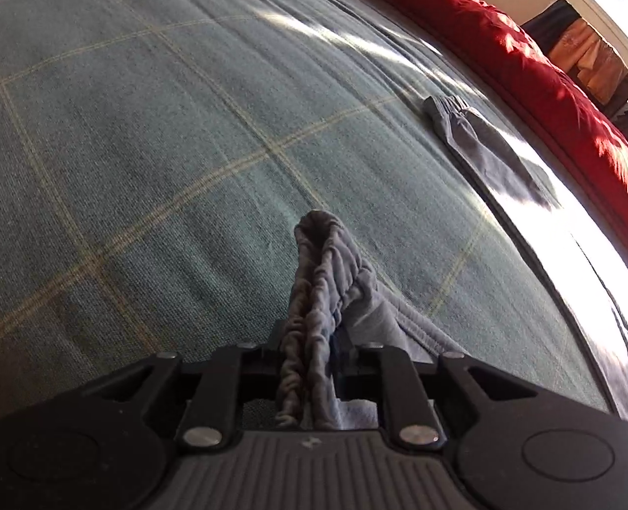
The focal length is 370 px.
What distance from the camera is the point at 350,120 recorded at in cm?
30.5

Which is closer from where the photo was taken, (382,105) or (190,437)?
(190,437)

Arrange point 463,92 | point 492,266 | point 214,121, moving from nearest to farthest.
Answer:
point 214,121
point 492,266
point 463,92

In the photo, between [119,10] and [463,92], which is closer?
[119,10]

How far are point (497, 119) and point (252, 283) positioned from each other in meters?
0.56

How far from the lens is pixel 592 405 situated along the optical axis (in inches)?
11.43

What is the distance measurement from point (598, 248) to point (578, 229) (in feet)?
0.22

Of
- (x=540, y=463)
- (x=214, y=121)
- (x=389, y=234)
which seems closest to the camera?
(x=540, y=463)

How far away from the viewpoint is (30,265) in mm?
139

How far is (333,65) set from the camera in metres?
0.35

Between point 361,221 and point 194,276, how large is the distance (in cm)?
12.5

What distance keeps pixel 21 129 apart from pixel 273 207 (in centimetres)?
16.9

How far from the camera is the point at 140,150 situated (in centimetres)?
19.3

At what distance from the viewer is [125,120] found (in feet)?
0.65

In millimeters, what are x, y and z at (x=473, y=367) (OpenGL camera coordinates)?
(43, -31, -90)

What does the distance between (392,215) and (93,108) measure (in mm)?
223

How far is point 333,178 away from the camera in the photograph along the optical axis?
0.26 metres

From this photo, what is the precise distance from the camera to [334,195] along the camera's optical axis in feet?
0.83

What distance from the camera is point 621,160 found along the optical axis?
618mm

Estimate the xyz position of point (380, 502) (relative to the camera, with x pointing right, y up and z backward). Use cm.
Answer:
(1.0, -3.7, -4.5)

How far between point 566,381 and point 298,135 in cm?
33.7

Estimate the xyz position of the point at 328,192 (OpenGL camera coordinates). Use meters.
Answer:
(0.010, 0.043, -0.251)

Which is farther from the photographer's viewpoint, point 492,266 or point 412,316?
point 492,266
